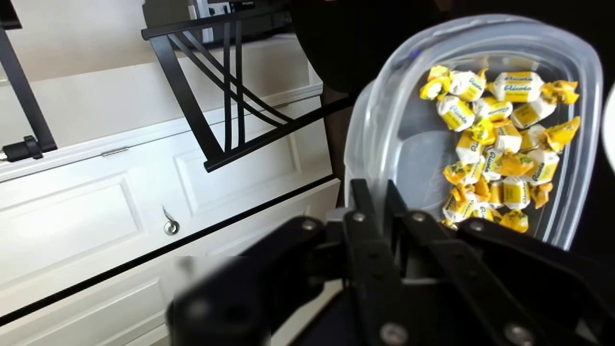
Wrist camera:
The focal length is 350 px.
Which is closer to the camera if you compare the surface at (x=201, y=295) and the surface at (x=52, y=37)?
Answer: Going with the surface at (x=201, y=295).
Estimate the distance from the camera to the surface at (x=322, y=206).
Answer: That's 1891 millimetres.
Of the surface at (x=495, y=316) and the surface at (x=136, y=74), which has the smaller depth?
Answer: Pretty sure it's the surface at (x=495, y=316).
